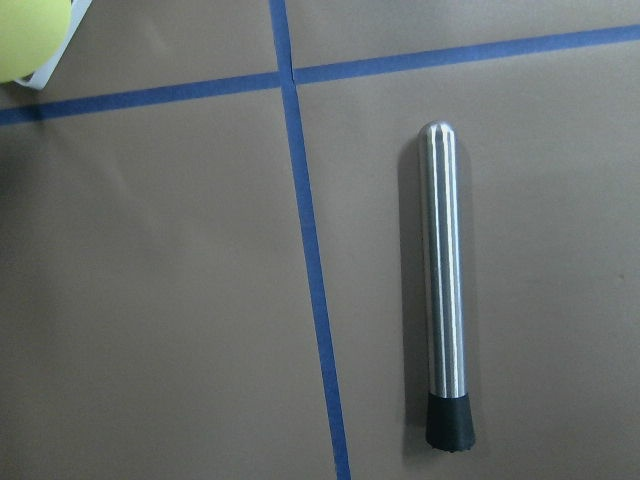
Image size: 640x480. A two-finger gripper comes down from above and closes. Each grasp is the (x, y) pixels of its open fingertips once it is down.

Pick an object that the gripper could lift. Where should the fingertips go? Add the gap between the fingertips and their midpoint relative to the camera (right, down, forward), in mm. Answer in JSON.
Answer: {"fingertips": [[407, 286], [473, 282]], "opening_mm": 44, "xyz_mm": [79, 28, 308]}

